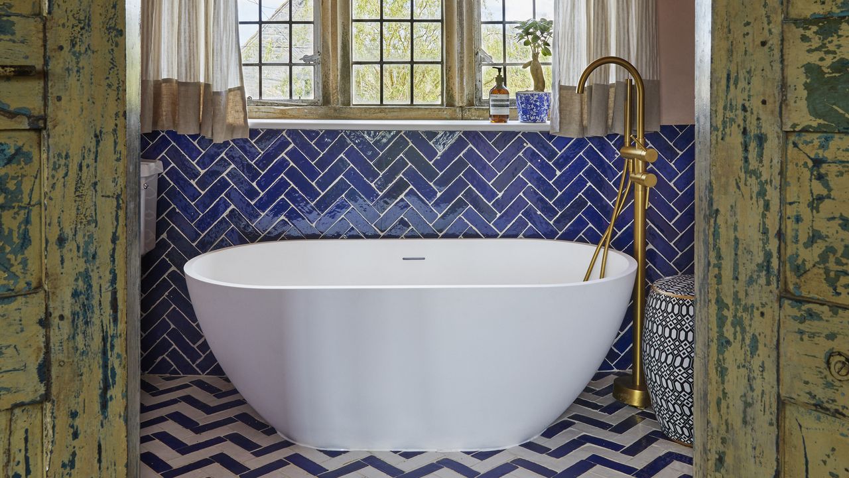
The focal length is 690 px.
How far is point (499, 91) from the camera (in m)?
3.195
